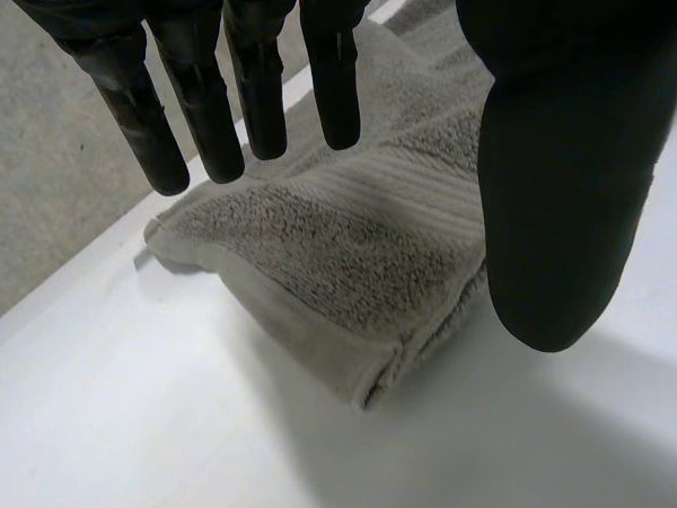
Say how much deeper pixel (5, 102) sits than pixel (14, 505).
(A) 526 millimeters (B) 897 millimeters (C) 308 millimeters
C

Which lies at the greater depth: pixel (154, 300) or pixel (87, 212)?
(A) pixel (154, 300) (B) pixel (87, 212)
B

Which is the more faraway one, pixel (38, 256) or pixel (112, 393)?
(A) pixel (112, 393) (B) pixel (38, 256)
B

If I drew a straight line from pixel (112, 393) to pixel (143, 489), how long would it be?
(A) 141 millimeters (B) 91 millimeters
B

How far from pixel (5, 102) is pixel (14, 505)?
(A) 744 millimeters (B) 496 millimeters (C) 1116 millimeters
B

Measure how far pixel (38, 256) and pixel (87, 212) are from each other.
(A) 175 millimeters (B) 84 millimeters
B

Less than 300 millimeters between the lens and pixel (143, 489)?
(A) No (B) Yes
B

